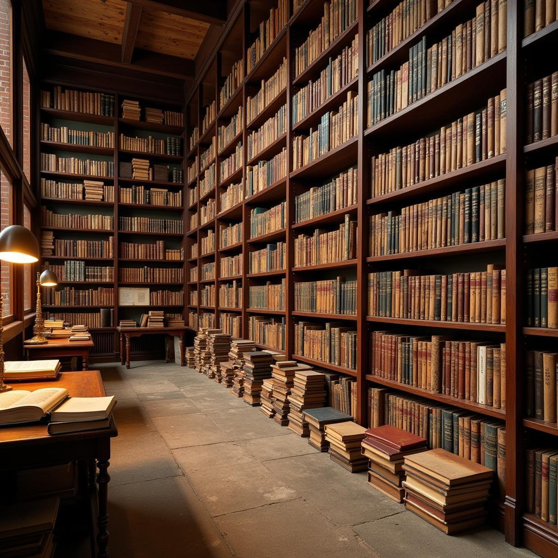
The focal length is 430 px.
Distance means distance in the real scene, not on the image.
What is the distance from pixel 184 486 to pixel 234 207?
351cm

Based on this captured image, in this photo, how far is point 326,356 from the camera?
3.29 m

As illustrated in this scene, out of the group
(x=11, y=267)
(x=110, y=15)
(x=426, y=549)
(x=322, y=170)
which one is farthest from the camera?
(x=110, y=15)

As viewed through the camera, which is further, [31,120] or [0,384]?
[31,120]

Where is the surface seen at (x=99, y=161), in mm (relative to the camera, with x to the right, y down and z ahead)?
(-2958, -1949, 7070)

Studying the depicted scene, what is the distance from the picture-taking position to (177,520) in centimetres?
196

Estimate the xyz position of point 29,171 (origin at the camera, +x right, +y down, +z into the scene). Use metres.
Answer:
(-3.43, -1.47, 5.88)

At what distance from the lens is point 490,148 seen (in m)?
2.05

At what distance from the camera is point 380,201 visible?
2.79m

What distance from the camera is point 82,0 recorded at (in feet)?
17.9

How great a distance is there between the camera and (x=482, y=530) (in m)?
1.90

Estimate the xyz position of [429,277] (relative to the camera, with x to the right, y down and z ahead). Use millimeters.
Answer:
(834, -8, 2369)

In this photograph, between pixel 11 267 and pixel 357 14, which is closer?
pixel 357 14

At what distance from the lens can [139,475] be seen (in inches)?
96.6

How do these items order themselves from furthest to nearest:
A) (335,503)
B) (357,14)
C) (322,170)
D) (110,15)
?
(110,15) > (322,170) > (357,14) > (335,503)

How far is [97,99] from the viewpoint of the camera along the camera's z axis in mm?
6844

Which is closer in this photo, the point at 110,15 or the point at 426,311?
the point at 426,311

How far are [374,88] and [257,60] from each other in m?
2.19

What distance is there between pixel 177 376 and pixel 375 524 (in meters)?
4.11

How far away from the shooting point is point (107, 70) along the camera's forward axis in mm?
6824

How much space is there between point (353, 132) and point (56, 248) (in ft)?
17.7

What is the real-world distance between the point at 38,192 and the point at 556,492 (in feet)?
23.0

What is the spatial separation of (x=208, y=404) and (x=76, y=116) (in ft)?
17.3
